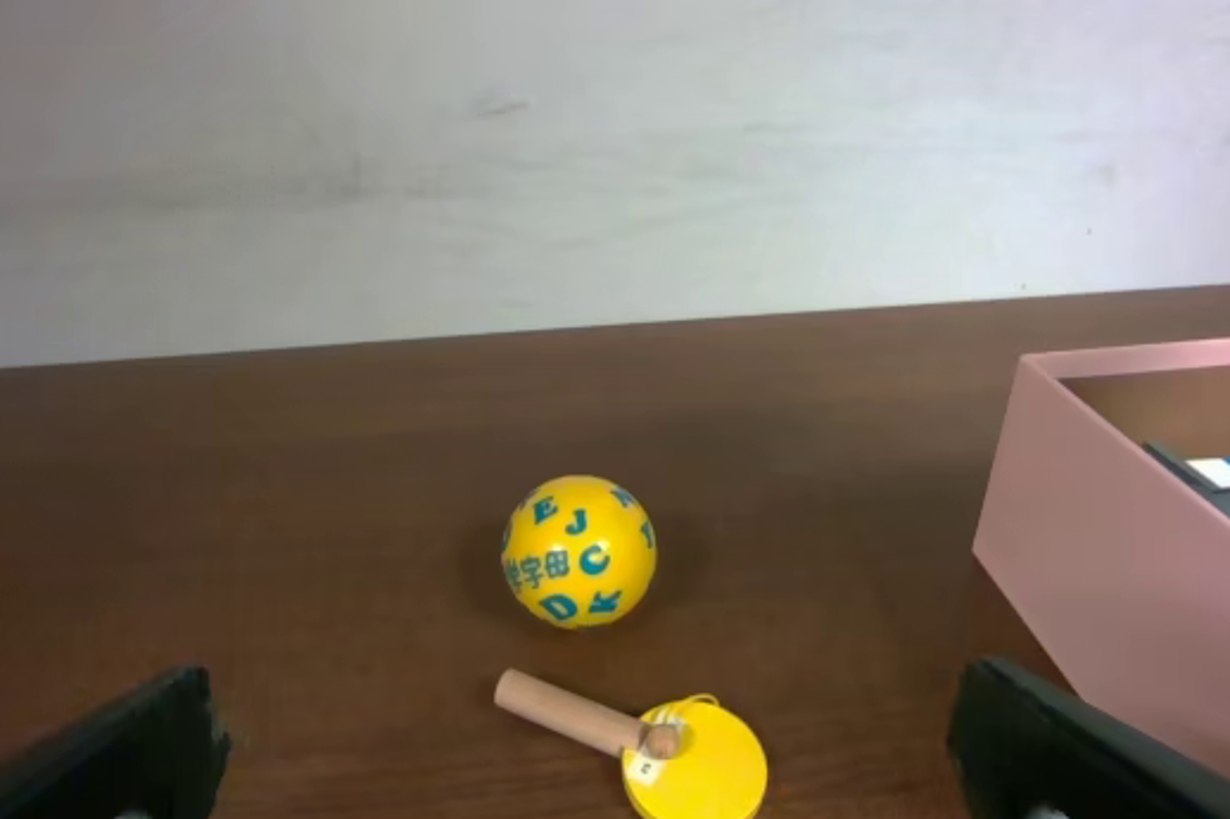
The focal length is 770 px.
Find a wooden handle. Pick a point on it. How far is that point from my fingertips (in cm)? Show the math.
Where the fingertips would meet: pixel (585, 701), depth ≈ 9.5 cm
Wooden handle: pixel (609, 732), depth ≈ 27.5 cm
Ahead = object depth − fingertip depth = 27.5 − 9.5 = 18.0 cm
Right of the fingertips ≈ 0.7 cm
Down from the fingertips ≈ 7.5 cm
Total distance = √(ahead² + right² + down²) = √(18.0² + 0.7² + 7.5²) = 19.5 cm
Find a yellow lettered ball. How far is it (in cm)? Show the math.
Pixel: (578, 542)
Edge pixels: (578, 475), (578, 627)
Apparent size = 627 − 475 = 152 px
Real size ≈ 6.2 cm
Depth = focal length × real size / apparent size = 770 × 6.2 / 152 = 31.4 cm
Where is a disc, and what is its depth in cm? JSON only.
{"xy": [694, 791], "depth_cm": 25.6}
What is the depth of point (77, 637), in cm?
34.9
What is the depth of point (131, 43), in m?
0.518
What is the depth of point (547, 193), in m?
0.578
